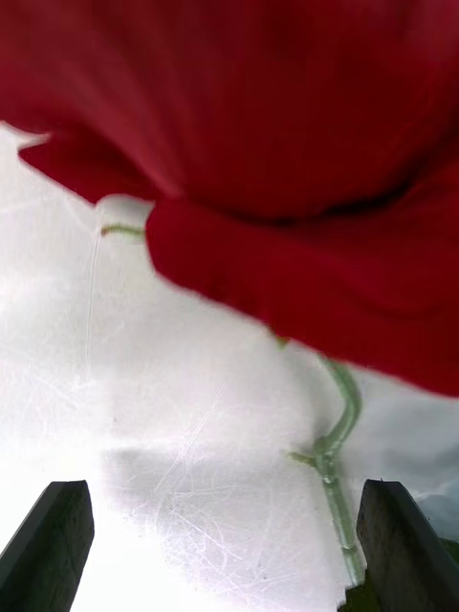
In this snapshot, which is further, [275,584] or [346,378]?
[275,584]

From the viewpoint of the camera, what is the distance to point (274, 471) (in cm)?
12.2

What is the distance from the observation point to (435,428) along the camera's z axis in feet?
0.376

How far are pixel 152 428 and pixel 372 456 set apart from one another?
0.070m

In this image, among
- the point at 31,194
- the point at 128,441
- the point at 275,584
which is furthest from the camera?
the point at 275,584

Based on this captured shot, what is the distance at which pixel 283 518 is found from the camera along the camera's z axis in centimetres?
13.0

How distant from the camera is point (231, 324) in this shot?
0.103 m

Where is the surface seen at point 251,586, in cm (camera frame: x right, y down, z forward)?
(0.9, 10.9, 14.4)

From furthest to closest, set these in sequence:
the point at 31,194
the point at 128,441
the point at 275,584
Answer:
the point at 275,584 > the point at 128,441 > the point at 31,194

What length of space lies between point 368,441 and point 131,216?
9.7 cm

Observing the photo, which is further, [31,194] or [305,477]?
[305,477]

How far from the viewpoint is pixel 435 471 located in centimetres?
12.1

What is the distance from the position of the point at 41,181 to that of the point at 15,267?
24 millimetres

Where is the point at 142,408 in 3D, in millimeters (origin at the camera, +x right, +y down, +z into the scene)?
(-26, 31, 114)

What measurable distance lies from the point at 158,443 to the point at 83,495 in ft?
0.084

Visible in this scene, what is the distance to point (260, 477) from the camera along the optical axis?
0.403 feet

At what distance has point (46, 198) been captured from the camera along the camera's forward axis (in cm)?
9.2

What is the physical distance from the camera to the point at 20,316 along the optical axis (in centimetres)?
10.4

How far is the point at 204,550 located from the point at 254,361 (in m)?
0.081

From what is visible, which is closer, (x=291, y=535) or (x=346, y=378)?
(x=346, y=378)

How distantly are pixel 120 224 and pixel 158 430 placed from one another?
0.064 m

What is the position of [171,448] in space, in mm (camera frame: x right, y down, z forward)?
(-18, 45, 119)

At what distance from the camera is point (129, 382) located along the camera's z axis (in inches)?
4.36
